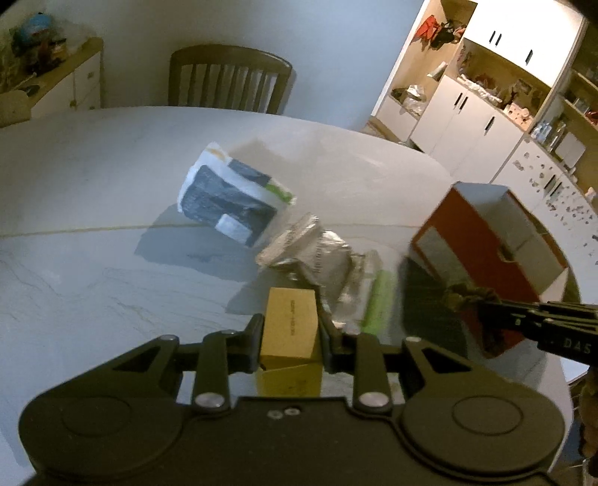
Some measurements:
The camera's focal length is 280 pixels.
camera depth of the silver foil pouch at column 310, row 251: 254 millimetres
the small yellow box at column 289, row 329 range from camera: 132 millimetres
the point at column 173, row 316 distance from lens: 216 millimetres
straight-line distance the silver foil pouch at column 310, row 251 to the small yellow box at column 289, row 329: 129 millimetres
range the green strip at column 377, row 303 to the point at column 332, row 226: 117 millimetres
